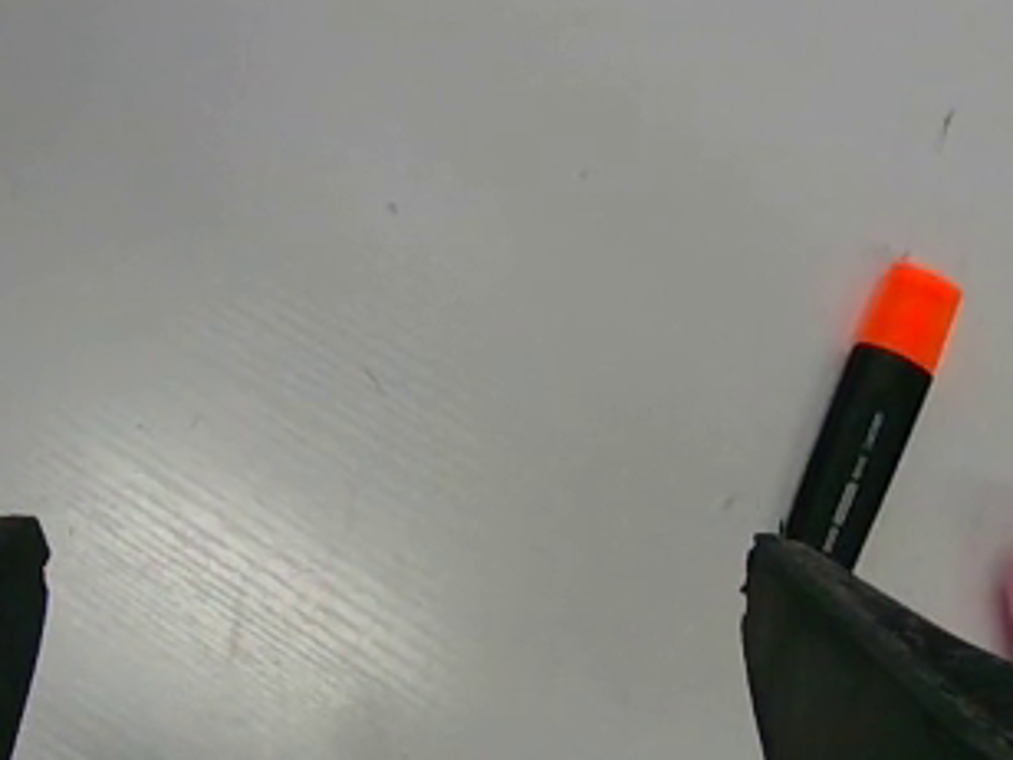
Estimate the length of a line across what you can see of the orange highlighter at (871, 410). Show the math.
True size ~ 2.6 cm
Endpoints: (832, 395), (912, 426)
Size in pixels = sqrt((912 - 832)**2 + (426 - 395)**2) = 86 px
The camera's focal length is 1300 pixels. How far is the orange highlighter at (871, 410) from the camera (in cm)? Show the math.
Depth = focal length * true size / size in pixels = 1300 * 2.6 / 86 = 39.3 cm
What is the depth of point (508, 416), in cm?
40.0
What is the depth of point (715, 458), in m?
0.405
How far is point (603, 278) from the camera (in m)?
0.414
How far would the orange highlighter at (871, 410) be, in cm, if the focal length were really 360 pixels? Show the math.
Depth = focal length * true size / size in pixels = 360 * 2.6 / 86 = 10.9 cm
